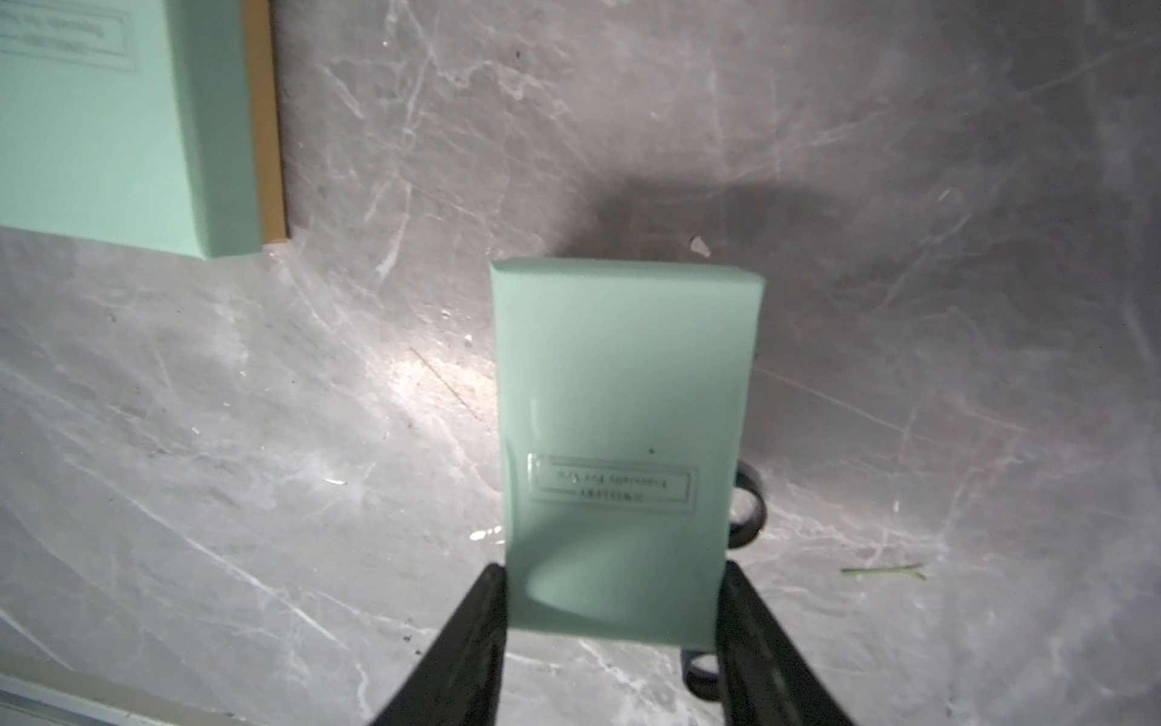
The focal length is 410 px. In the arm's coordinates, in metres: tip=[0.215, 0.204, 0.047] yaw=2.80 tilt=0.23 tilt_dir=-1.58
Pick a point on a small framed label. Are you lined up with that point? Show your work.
Small framed label: at (612, 487)
Going straight down, the gripper lands at: (600, 588)
Offset right in the picture ≈ 0.003 m
Offset up in the picture ≈ 0.027 m
Picture right, in the arm's axes = (cos(yaw), sin(yaw)) = (cos(2.80), sin(2.80)) = (-0.942, 0.335)
Picture up, in the arm's axes = (-sin(yaw), cos(yaw)) = (-0.335, -0.942)
Move = offset right · picture right + offset up · picture up = 0.003 · (-0.942, 0.335) + 0.027 · (-0.335, -0.942) = (-0.012, -0.024) m
Target = tip + move = (0.215, 0.204) + (-0.012, -0.024) = (0.203, 0.180) m
Length of the move = √((-0.012)² + (-0.024)²) = 0.027 m
Lined up (within 0.02 m)? 0.027 ≥ 0.02, so no
